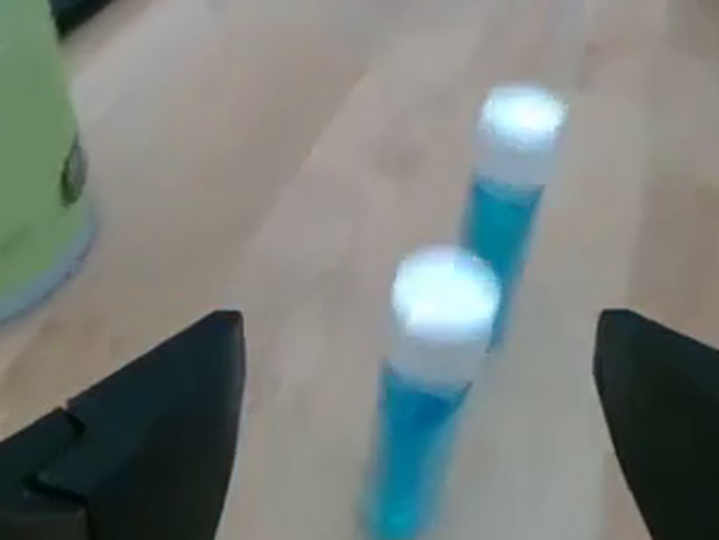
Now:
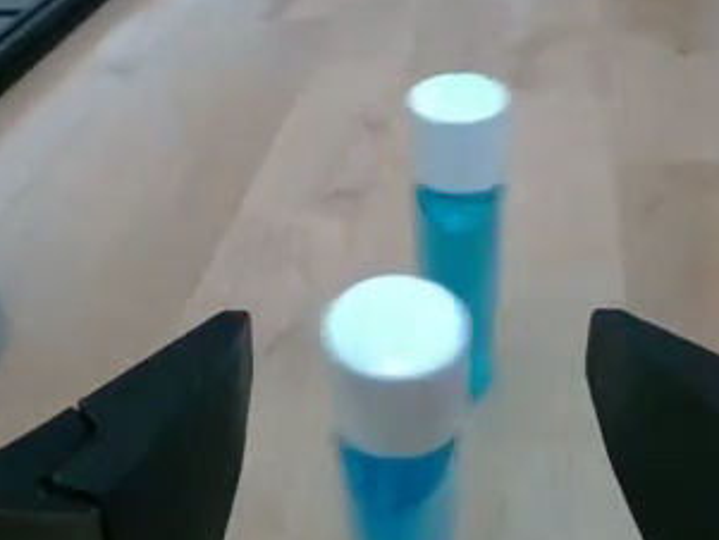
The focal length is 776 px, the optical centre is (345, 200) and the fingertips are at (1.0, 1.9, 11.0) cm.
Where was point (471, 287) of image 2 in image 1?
[505, 266]
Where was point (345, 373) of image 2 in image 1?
[398, 326]
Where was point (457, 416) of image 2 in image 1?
[474, 369]
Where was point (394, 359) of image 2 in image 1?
[437, 322]
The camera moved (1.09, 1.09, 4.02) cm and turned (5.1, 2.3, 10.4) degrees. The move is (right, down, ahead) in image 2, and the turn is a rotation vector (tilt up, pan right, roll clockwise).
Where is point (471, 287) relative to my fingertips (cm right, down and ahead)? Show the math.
Match in image 1: (505, 266)
Lens distortion: small
Without the rotation = (505, 266) rotated by (-5.1, -2.3, -10.4) degrees = (490, 308)
Disparity in y = 308 - 287 = 21 px
Pixels from centre = 308 - 200 = 108 px
Depth = (focal length * move down - pixels from centre * move ahead) / disparity = (776 * 1.09 - 108 * 4.02) / 21 = (845.84 - 434.16) / 21 = 411.68 / 21 = 19.6 cm
Right of the camera = (x - centre x) * depth / focal length = (471 - 345) * 19.6 / 776 = 3.2 cm
Down from the camera = (y - centre y) * depth / focal length = (287 - 200) * 19.6 / 776 = 2.2 cm
Offset = (right, down, depth) - fingertips = (3.2, 2.2, 19.6) - (1.0, 1.9, 11.0) = (2.2, 0.3, 8.6) cm
Between the fingers? no
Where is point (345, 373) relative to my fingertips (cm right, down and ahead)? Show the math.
Match in image 1: (398, 326)
Lens distortion: small
Without the rotation = (398, 326) rotated by (-5.1, -2.3, -10.4) degrees = (396, 388)
Disparity in x = 396 - 345 = 51 px
Pixels from centre = 396 - 345 = 51 px
Depth = (focal length * move right - pixels from centre * move ahead) / disparity = (776 * 1.09 - 51 * 4.02) / 51 = (845.84 - 205.02) / 51 = 640.82 / 51 = 12.6 cm
Right of the camera = (x - centre x) * depth / focal length = (345 - 345) * 12.6 / 776 = 0.0 cm
Down from the camera = (y - centre y) * depth / focal length = (373 - 200) * 12.6 / 776 = 2.8 cm
Offset = (right, down, depth) - fingertips = (0.0, 2.8, 12.6) - (1.0, 1.9, 11.0) = (-1.0, 0.9, 1.6) cm
Between the fingers? maybe
